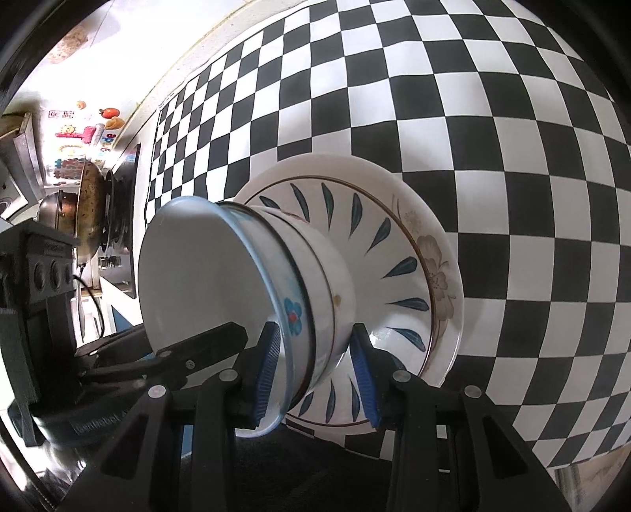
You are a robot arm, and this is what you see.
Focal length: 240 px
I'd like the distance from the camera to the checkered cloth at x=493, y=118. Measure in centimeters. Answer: about 11.3 cm
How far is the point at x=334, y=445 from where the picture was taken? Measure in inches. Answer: about 8.2 in
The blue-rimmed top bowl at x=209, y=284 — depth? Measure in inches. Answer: about 5.3 in
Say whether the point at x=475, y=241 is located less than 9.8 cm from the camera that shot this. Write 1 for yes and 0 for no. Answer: 0
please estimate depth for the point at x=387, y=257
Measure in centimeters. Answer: about 13.3 cm
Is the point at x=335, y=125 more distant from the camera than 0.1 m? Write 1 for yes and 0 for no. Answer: 1
